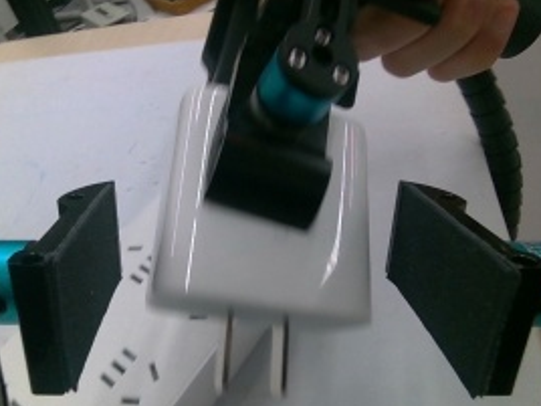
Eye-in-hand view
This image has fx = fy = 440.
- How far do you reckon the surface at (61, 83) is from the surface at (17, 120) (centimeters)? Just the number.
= 6.6
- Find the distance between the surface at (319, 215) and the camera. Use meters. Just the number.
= 0.097
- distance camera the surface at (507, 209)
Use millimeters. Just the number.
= 260
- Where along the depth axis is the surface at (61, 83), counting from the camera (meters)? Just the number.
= 0.434
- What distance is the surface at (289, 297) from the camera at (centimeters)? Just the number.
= 9.1
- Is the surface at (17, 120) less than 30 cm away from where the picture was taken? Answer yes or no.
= No
